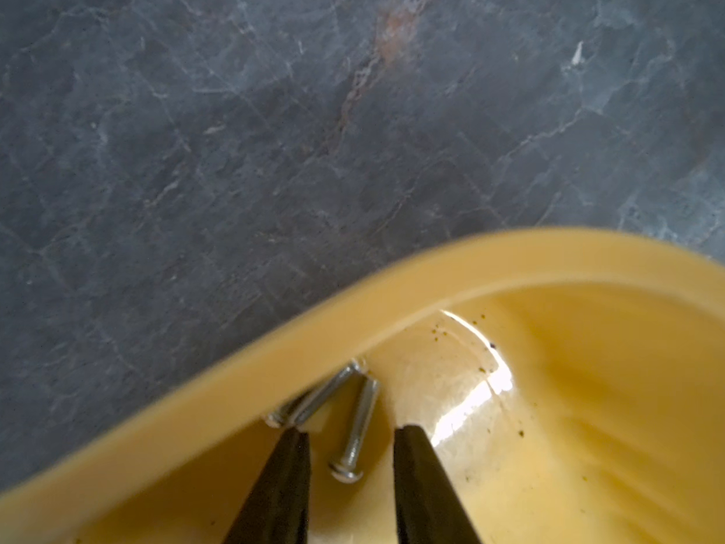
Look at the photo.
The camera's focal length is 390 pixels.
sideways and vertical correction to aim the gripper at the thin grey screw seen at 342,466 (centimeters)?
Left: 0.0 centimetres, down: 0.8 centimetres.
